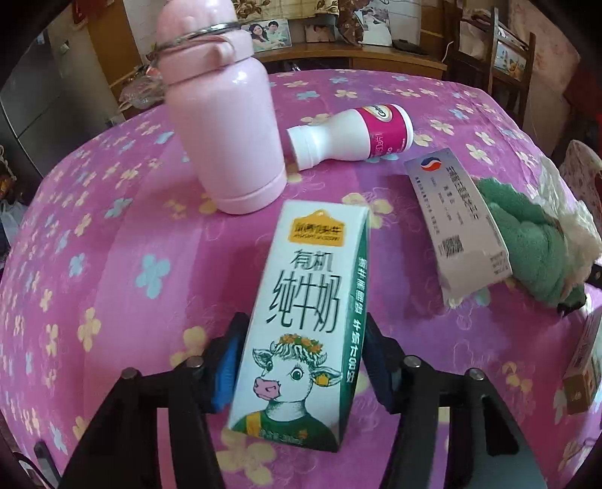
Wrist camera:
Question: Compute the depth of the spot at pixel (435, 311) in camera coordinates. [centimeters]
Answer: 12.3 cm

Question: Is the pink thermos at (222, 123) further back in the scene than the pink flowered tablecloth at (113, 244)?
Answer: Nope

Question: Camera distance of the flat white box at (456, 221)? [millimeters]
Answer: 121 mm

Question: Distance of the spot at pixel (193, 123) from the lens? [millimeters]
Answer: 105 mm

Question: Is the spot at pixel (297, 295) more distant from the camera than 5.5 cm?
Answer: Yep

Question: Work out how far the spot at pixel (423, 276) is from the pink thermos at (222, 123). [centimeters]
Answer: 15.5 cm

